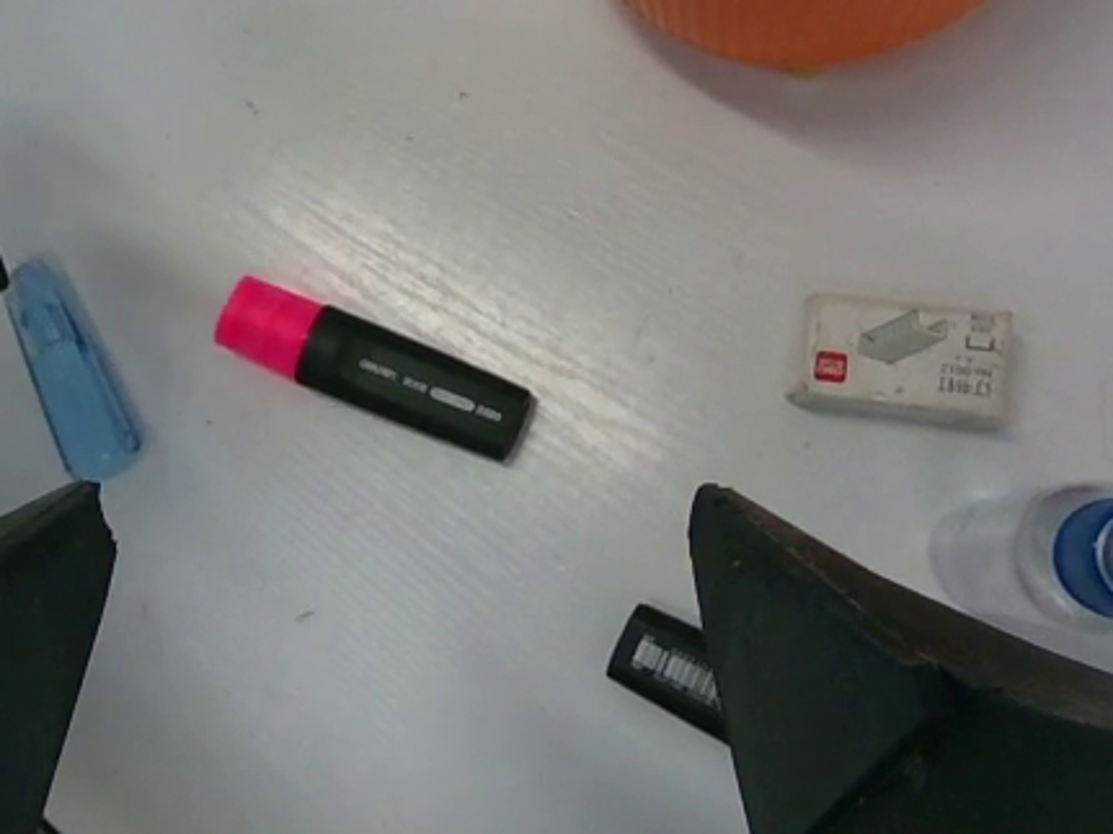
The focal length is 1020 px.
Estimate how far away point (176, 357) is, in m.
0.351
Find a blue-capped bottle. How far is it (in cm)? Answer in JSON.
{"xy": [1103, 556], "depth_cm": 17.7}
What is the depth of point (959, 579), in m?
0.255
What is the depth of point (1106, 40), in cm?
29.0
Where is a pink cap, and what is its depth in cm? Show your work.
Position in the image: (267, 321)
Edge pixels: (252, 359), (281, 288)
Size in pixels = √((281 - 252)² + (359 - 288)²) = 77 px
Physical size ≈ 2.5 cm
Depth = focal length × physical size / size in pixels = 1020 × 2.5 / 77 = 33.1 cm
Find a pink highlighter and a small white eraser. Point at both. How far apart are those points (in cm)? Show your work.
Pink highlighter: at (318, 347), depth ≈ 32.1 cm
Small white eraser: at (887, 360), depth ≈ 27.6 cm
Offset across the image ≈ 16.0 cm
Depth offset = 32.1 - 27.6 = 4.5 cm
Straight-line distance = √(offset across the image² + depth offset²) = √(16.0² + 4.5²) = 16.6 cm
